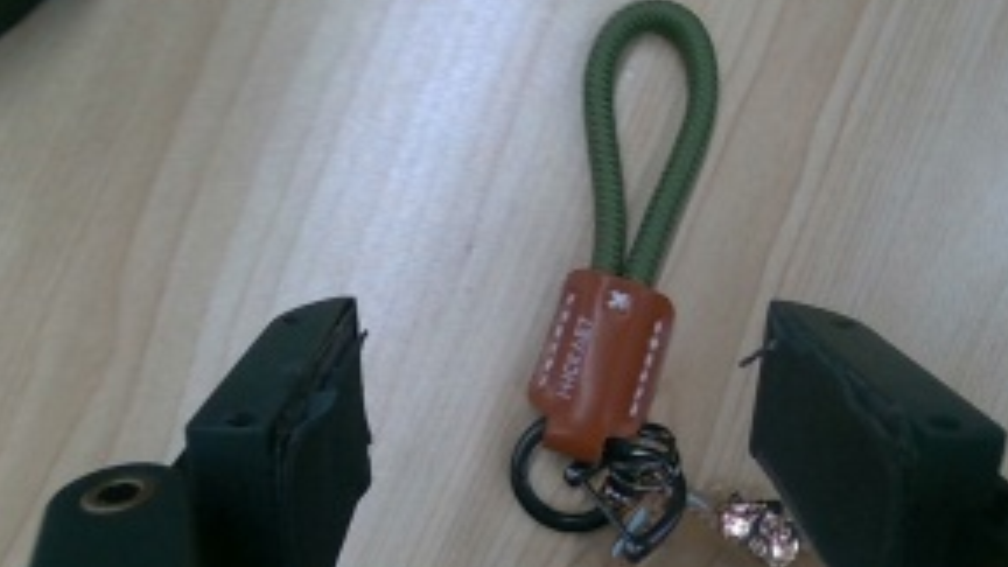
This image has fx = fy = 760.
The span of the brown leather tag seen at (593, 379) along its longest direction is 4 cm.
